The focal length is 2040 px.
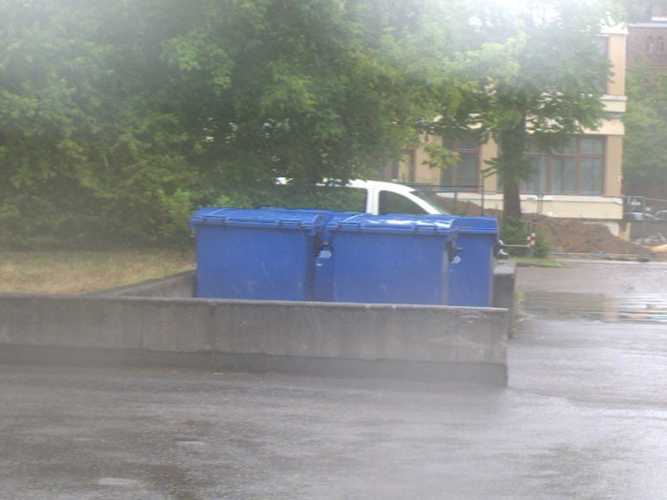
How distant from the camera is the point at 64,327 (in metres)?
15.2

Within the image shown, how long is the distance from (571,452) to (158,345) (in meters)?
3.88

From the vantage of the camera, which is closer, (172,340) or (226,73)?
(172,340)

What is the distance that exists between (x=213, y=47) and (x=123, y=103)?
154 cm

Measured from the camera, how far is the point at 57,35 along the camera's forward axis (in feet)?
75.3

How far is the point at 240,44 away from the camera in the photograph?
23841mm

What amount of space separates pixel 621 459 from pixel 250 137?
15312mm

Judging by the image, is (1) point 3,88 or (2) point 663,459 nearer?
(2) point 663,459

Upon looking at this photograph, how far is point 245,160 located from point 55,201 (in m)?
4.24

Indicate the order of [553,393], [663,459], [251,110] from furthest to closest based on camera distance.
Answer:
[251,110]
[553,393]
[663,459]

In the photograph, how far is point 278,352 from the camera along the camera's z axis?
49.5ft

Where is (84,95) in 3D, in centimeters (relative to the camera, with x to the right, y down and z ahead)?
(-278, -171, 2270)

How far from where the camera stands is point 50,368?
15.2 m

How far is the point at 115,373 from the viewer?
1498 cm

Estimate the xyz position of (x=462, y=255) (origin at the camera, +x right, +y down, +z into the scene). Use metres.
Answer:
(1.24, 0.05, 19.55)

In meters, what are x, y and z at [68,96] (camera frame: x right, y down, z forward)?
(-3.00, -1.72, 23.06)

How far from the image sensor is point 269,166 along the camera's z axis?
2531cm

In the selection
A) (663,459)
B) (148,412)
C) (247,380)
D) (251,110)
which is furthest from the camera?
(251,110)

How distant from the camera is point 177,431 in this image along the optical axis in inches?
503

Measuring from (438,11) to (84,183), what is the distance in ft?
16.4

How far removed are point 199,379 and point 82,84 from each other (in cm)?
854

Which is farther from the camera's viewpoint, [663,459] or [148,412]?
[148,412]

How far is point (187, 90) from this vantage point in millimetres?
24964
